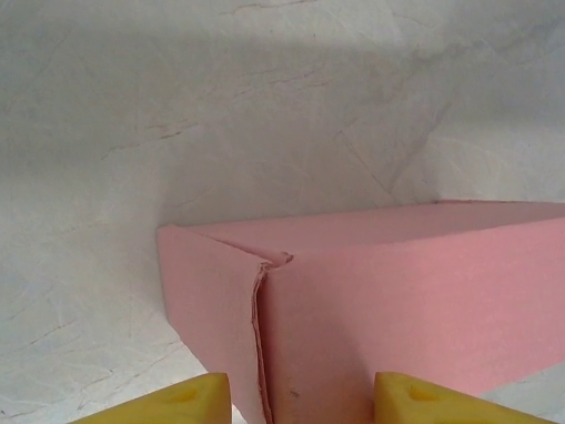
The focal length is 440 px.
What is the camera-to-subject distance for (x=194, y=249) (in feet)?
0.436

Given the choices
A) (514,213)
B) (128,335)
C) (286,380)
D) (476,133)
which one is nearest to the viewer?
(286,380)

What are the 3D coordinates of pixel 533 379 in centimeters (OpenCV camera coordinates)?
(17.7, 11.8, 29.4)

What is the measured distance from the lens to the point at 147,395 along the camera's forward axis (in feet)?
0.255

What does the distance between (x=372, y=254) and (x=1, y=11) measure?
0.146 metres

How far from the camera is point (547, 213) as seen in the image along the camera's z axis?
0.139 meters

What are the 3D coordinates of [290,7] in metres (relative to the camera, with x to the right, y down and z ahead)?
(0.004, -0.090, 0.195)

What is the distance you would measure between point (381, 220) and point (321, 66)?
0.279 ft

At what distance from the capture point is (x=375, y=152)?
22.0cm

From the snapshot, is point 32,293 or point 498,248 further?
point 32,293

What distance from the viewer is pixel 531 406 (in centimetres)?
29.5

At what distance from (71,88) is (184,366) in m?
0.117

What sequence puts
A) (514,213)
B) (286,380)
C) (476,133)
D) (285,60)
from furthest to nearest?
(476,133), (285,60), (514,213), (286,380)

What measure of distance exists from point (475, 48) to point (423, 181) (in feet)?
0.277

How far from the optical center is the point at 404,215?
171mm

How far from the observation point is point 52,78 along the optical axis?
0.513ft

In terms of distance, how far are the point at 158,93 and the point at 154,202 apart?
4.2 cm

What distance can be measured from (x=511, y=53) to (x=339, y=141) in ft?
0.448

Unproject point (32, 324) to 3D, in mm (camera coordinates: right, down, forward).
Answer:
(-90, 41, 157)

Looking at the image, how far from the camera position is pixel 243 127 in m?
0.189

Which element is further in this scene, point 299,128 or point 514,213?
point 299,128

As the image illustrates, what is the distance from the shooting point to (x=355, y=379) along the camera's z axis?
91 mm
